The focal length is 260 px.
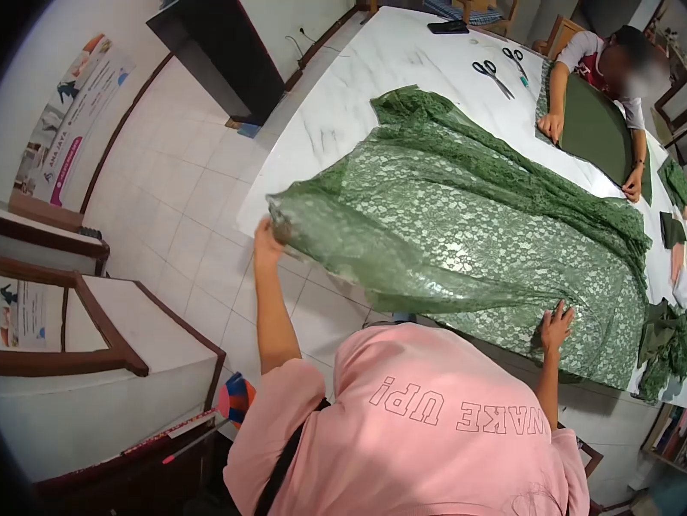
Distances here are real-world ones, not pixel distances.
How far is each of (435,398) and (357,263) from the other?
1.416 ft

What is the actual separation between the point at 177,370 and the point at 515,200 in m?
1.533

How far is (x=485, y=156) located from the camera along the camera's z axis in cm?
61.0

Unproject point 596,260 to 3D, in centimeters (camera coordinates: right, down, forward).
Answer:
(75.4, 0.9, 51.6)

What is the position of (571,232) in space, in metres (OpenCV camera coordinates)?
(0.658, -0.075, 0.551)

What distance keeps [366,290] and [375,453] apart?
468 millimetres

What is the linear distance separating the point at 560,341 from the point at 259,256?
29.62 inches

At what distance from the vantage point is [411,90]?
0.686m

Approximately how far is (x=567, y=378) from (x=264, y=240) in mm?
996

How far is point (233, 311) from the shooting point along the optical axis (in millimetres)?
1603

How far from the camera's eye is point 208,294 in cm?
164.2

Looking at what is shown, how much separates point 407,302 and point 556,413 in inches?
16.64

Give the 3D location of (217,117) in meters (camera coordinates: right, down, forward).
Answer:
(-1.061, -1.136, 1.757)

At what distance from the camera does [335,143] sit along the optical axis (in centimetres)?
72.1

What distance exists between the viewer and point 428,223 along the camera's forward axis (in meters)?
0.643

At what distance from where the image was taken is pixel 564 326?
0.482 m

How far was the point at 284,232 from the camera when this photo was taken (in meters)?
0.630

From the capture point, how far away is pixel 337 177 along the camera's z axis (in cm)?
70.4
